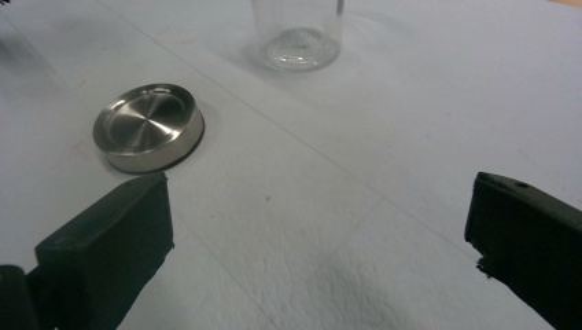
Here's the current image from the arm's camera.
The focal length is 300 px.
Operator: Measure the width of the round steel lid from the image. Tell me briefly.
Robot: Close to 0.065 m.
